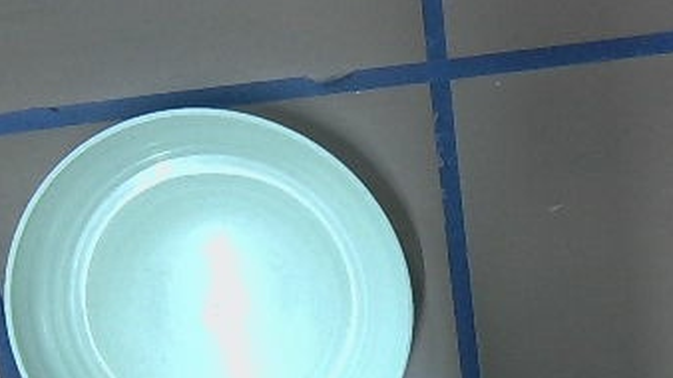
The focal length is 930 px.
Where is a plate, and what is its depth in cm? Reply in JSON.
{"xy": [208, 307], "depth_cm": 47.2}
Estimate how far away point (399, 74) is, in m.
0.451
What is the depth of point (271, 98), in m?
0.453
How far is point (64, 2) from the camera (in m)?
0.441
